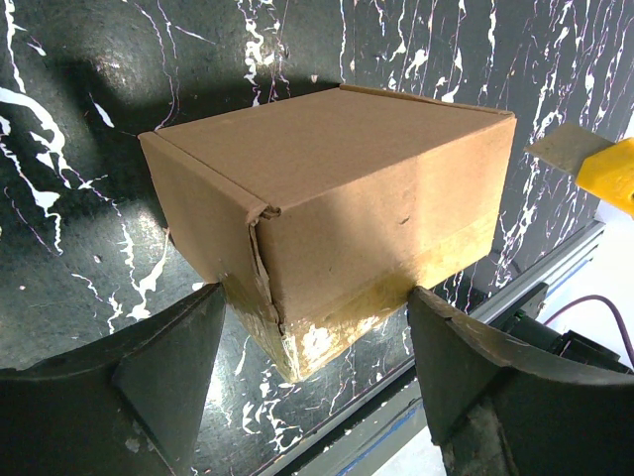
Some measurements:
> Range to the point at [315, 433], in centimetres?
It's about 35.1 centimetres away.
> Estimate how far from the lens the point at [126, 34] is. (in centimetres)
About 14.3 centimetres from the camera.
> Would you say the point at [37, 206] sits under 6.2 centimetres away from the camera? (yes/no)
No
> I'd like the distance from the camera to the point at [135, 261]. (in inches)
The camera is 7.1 inches from the point at [135, 261].
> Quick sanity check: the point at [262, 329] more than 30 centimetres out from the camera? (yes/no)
No
